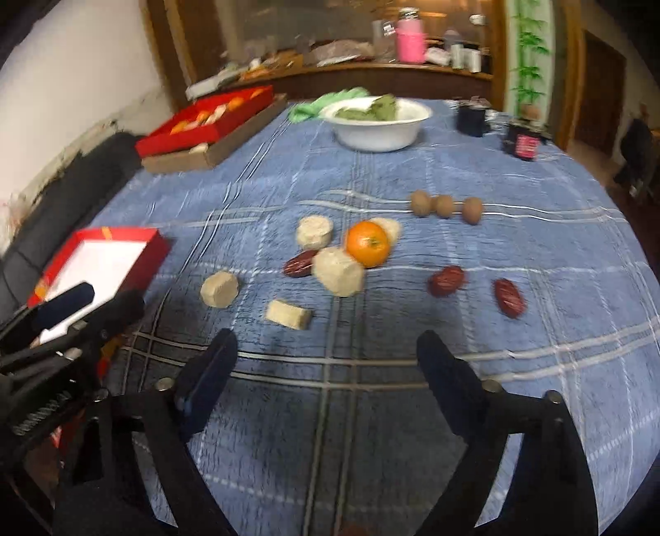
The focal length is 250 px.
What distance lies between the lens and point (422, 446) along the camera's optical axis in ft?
0.332

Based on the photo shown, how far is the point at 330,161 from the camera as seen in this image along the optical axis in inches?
11.89

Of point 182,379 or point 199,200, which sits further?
point 199,200

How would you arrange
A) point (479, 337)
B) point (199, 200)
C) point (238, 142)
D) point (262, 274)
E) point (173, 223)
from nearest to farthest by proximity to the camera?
point (479, 337), point (262, 274), point (173, 223), point (199, 200), point (238, 142)

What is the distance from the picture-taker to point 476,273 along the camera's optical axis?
0.165 metres

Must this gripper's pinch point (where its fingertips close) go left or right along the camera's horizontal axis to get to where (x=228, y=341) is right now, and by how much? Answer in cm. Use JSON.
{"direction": "left", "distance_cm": 4.1}

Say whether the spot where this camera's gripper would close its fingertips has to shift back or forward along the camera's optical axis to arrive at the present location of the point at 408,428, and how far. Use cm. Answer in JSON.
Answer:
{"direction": "back", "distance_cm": 2.0}

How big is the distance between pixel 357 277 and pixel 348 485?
127 millimetres

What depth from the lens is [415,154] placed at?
29.0 centimetres

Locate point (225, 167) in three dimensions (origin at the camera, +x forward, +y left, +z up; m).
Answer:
(0.349, 0.157, 0.156)

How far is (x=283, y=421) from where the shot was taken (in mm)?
122

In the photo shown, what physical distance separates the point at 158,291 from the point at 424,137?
1.307 ft

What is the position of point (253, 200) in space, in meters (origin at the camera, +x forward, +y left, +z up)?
(0.266, 0.081, 0.075)

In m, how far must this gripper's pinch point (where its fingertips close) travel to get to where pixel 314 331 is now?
0.030

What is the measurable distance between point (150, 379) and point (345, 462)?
147 millimetres

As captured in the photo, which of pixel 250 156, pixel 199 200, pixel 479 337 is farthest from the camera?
pixel 250 156

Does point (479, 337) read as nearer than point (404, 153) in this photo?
Yes

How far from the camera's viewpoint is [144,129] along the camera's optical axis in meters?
1.045

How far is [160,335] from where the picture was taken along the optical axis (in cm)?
16.6

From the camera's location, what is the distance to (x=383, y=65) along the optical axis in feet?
1.766

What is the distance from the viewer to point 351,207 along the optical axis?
0.230 meters

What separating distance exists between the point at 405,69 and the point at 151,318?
0.795 m

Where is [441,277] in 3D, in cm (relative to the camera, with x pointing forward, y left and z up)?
(15.3, -7.4, -0.6)

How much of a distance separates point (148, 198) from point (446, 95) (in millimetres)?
776

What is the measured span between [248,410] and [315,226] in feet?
0.463

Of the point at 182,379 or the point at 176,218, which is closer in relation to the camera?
the point at 182,379

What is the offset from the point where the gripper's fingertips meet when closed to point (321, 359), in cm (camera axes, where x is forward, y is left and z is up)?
(1.5, 0.4, -1.7)
